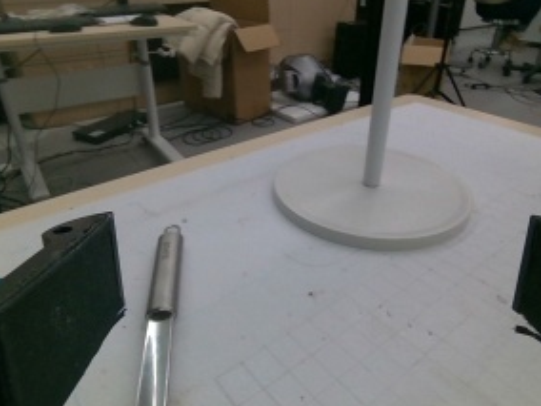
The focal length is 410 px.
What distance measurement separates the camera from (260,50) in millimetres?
2355

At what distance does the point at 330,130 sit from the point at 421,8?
3.392m

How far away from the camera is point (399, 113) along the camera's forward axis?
696 mm

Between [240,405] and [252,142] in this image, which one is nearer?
[240,405]

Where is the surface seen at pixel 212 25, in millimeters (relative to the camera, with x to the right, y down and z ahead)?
(-298, -909, 2131)

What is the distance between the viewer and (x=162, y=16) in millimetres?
1743

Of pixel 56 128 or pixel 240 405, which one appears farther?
pixel 56 128

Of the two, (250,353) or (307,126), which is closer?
(250,353)

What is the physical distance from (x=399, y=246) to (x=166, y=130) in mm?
2193

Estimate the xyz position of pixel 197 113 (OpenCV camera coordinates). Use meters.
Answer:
(-0.466, -0.570, 2.647)

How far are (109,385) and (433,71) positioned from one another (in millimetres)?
2590

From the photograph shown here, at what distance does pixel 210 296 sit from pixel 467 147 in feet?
1.418

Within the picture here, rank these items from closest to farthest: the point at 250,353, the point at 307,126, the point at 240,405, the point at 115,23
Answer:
the point at 240,405 < the point at 250,353 < the point at 307,126 < the point at 115,23

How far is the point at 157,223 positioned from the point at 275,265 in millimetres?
131

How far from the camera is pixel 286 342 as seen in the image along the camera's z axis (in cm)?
28.1

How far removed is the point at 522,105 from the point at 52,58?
2.930 meters

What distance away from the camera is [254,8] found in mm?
2386

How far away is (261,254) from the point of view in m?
0.364

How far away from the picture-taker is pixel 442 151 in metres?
0.556

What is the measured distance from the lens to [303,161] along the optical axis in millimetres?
500

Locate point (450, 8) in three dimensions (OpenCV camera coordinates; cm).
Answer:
(145.7, -157.4, 332.4)

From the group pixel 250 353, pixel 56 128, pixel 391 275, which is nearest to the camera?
pixel 250 353

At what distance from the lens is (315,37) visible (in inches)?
128.03
